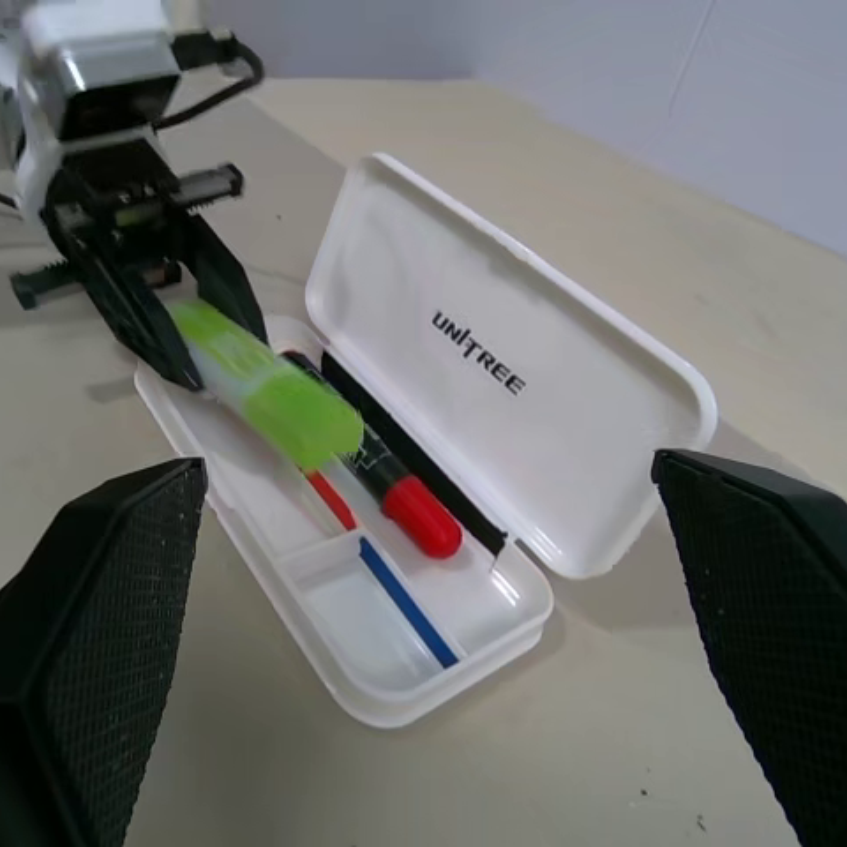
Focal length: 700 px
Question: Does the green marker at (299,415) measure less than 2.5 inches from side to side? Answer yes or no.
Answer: Yes.

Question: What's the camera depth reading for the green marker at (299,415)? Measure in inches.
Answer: 10.3 inches.

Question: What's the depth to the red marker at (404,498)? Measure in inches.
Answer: 11.7 inches.

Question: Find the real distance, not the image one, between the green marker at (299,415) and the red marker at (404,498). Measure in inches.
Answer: 2.5 inches.

